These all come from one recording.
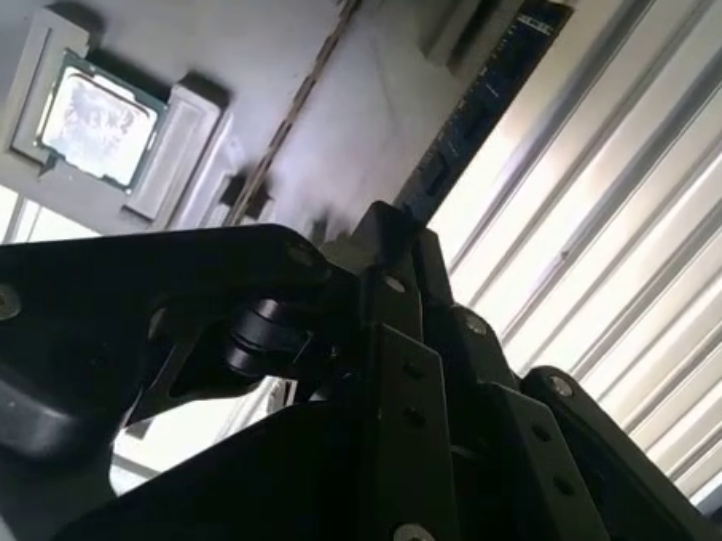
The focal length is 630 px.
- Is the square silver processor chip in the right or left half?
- Left.
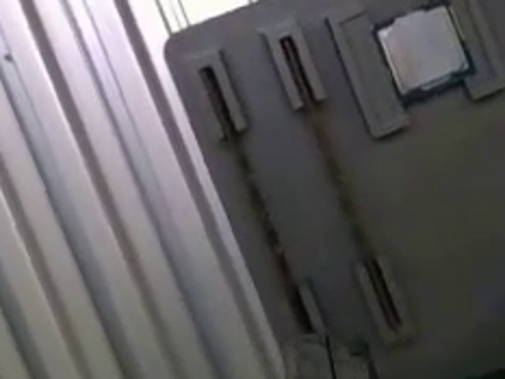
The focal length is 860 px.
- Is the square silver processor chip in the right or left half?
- Right.
